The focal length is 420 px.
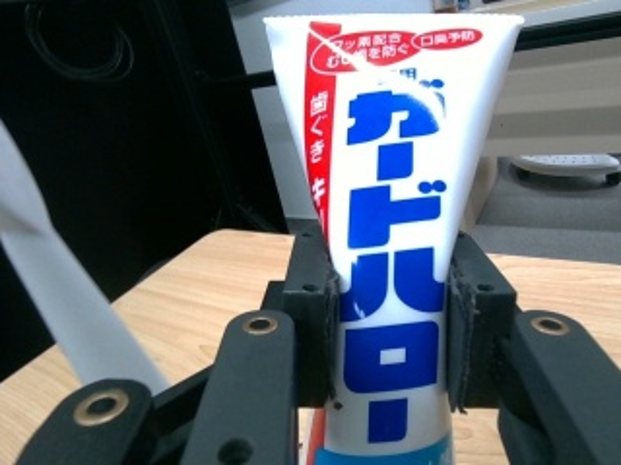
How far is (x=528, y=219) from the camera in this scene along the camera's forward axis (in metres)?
1.449

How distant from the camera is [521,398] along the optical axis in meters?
0.065

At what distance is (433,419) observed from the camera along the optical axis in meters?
0.082

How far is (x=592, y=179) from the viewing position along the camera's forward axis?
157.4 cm

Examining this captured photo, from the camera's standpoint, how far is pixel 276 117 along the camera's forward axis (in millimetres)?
1431

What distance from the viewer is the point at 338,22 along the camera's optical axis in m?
0.087

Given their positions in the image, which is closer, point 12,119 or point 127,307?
point 127,307

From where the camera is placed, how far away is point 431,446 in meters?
0.082

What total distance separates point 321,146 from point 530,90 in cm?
124.8

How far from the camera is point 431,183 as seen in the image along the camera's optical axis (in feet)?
0.270

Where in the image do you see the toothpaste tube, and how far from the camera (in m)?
(389, 241), 0.082 m

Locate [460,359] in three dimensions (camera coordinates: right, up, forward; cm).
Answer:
(2.7, -2.3, 7.4)

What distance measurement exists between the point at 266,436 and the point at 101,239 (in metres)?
1.319

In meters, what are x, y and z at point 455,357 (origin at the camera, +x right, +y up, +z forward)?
(0.027, -0.023, 0.077)

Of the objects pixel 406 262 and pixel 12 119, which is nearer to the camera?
pixel 406 262

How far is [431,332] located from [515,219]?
5.140 feet

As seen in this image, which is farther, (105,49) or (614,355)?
(105,49)

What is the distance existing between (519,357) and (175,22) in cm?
135.1
